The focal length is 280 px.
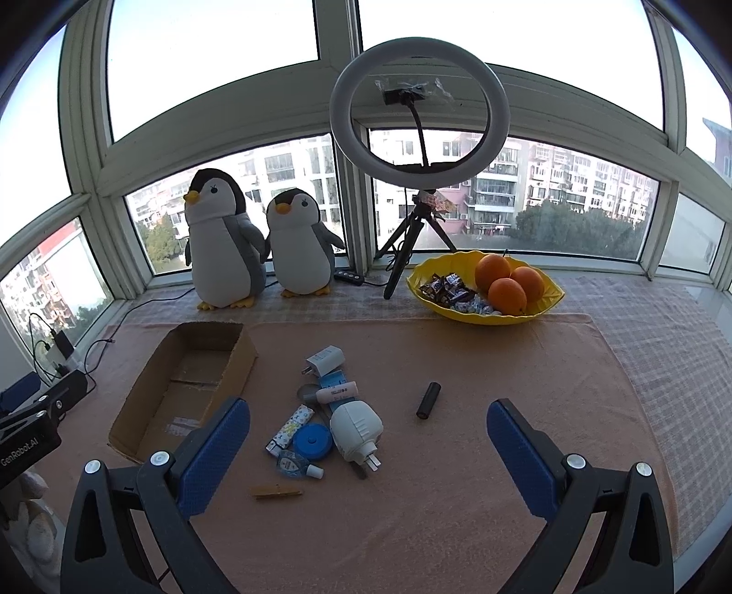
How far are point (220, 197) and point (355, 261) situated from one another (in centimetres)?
31.9

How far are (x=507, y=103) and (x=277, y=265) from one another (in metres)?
0.500

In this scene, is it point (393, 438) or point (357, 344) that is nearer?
point (393, 438)

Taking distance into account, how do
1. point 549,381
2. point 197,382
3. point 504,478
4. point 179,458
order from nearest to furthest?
point 179,458 < point 504,478 < point 549,381 < point 197,382

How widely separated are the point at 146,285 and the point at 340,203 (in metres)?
0.660

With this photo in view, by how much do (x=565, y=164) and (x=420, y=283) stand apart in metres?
0.471

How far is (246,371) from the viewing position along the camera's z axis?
40.3 centimetres

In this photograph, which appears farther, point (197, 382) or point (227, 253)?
point (227, 253)

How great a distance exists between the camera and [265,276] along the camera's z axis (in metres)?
0.584

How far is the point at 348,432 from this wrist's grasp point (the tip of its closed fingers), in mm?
175

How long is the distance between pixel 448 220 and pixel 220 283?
1.670ft

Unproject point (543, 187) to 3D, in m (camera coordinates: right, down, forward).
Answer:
(0.410, -0.306, 0.514)

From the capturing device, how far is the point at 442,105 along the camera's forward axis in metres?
0.361

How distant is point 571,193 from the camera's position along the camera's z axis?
510mm

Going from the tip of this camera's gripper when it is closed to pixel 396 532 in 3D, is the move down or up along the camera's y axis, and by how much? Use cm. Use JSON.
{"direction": "down", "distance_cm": 18.5}

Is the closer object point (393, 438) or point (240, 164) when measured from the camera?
point (393, 438)

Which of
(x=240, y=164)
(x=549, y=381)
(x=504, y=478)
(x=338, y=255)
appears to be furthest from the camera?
(x=338, y=255)

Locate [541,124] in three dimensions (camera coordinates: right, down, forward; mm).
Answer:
(338, -376, 375)

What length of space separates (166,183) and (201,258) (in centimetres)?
28.1

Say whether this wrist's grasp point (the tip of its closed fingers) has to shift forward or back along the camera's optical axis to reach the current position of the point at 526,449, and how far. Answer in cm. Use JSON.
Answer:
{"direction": "back", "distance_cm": 5.7}

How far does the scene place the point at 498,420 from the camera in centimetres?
9.4

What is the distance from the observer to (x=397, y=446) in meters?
0.314

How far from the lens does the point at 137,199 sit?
544 millimetres

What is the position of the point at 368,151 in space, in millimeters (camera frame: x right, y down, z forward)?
(2, -257, 381)

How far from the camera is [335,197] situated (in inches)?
22.20

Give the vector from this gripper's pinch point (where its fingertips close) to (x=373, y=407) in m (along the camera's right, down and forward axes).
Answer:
(0.006, 0.081, 0.231)

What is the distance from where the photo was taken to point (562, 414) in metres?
0.309
